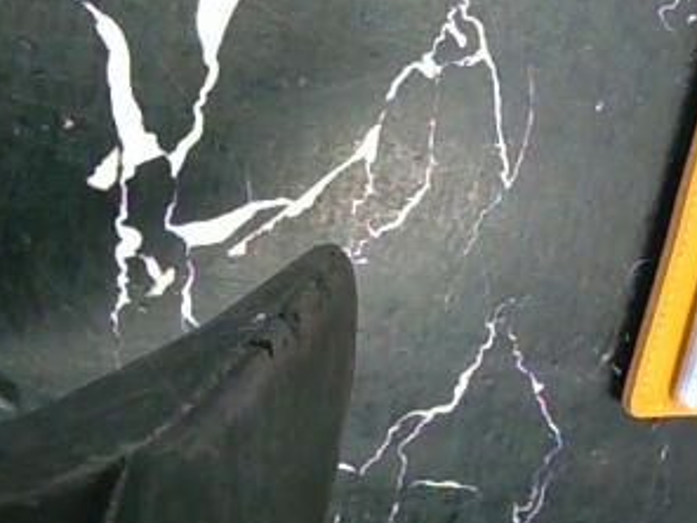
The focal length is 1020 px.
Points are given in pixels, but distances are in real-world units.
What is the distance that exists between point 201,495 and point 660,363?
0.555ft

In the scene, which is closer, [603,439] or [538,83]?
[538,83]

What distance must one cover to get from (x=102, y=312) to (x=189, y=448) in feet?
0.376

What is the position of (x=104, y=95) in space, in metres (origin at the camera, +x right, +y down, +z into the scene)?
(-0.041, -0.029, 0.182)

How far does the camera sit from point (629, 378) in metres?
0.235

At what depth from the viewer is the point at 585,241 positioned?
0.735 ft

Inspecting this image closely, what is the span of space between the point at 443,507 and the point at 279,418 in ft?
0.445

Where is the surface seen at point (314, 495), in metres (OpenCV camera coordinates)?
(-0.003, 0.028, 0.129)

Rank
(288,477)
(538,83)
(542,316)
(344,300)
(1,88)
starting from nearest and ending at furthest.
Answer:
1. (288,477)
2. (344,300)
3. (1,88)
4. (538,83)
5. (542,316)

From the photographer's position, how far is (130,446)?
3.26 inches

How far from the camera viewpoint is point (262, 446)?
0.105 metres

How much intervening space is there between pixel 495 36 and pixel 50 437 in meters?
0.137

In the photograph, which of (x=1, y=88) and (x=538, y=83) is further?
(x=538, y=83)

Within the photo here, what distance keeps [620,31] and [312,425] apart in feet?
0.405

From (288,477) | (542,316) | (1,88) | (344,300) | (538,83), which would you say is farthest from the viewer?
(542,316)

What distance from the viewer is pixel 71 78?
180 mm

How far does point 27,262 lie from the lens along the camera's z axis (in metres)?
0.188

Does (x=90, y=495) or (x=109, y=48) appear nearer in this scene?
(x=90, y=495)

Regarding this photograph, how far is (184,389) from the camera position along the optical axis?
0.319 ft

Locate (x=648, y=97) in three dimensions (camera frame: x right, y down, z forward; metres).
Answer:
(0.066, -0.036, 0.216)

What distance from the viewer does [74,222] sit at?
0.188 metres

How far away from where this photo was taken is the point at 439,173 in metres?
0.207

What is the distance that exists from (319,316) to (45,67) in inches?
3.12
